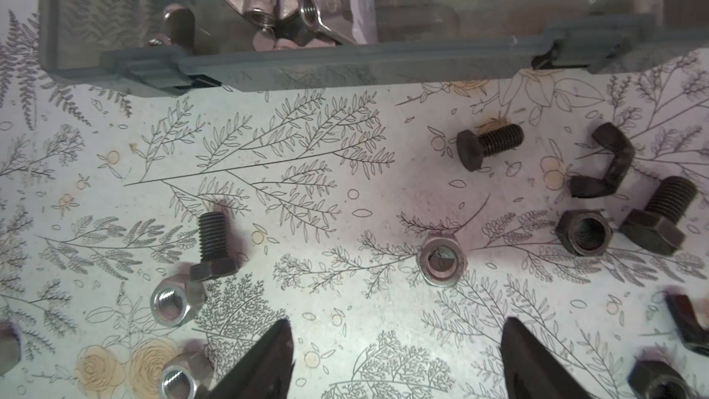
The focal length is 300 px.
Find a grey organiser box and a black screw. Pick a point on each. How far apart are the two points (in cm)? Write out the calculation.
Grey organiser box: pixel (631, 3), depth ~ 15.5 cm
Black screw: pixel (648, 225), depth ~ 13.3 cm
Offset across the image ~ 10.6 cm
Depth offset = 15.5 - 13.3 = 2.2 cm
Distance = sqrt(offset across the image**2 + depth offset**2) = sqrt(10.6**2 + 2.2**2) = 10.8 cm
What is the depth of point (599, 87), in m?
0.157
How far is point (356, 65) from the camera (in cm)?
12.6
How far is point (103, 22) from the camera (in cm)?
16.1
